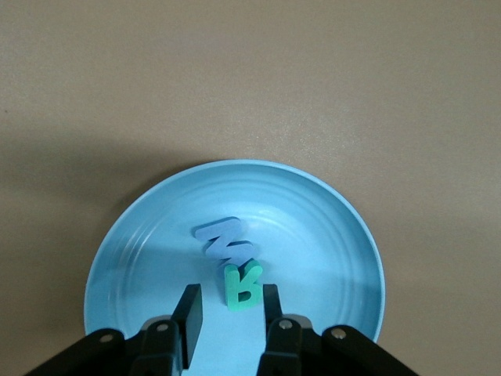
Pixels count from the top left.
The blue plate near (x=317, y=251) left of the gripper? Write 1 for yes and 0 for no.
0
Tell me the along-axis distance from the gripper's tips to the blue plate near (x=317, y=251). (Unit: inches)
Roughly 2.2 inches ahead of the tips.
